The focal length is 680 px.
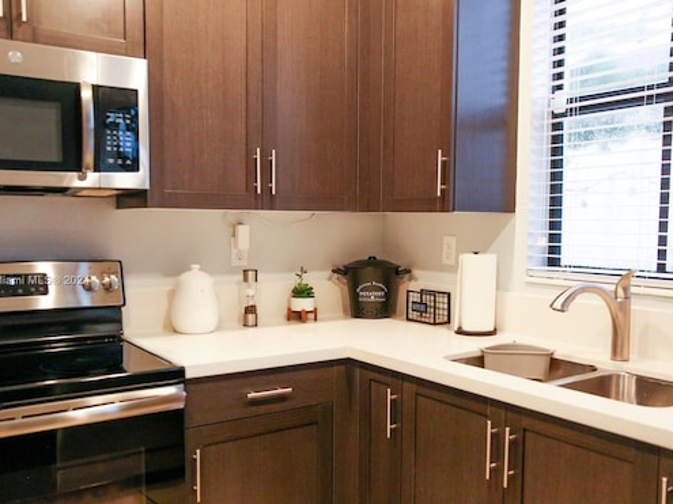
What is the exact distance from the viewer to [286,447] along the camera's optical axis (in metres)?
2.16

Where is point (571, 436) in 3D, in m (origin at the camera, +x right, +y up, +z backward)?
(0.56, -0.44, -1.59)

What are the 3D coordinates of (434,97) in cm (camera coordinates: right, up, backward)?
(35, 55, -241)

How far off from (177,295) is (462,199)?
3.55ft

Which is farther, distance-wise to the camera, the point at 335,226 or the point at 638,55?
the point at 335,226

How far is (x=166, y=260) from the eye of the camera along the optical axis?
99.5 inches

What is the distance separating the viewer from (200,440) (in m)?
1.99

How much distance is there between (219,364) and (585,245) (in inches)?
52.1

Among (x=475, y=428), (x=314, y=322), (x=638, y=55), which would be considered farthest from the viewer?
(x=314, y=322)

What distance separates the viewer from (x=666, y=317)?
2014mm

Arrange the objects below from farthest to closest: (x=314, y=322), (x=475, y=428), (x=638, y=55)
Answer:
(x=314, y=322) → (x=638, y=55) → (x=475, y=428)

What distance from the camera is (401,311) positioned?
2984 mm

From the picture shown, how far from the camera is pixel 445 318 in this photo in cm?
271

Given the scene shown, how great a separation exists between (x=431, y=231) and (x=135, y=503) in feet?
5.24

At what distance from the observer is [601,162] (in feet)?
7.59

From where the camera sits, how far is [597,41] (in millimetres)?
2312

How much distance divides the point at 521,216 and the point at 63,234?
64.0 inches

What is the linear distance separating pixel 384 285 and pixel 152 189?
3.51 feet

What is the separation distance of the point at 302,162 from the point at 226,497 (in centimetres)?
120

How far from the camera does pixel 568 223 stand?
242cm

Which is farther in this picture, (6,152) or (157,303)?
(157,303)

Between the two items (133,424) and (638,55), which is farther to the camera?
(638,55)

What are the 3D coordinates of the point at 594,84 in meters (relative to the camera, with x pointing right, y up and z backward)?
(0.89, 0.58, -2.34)
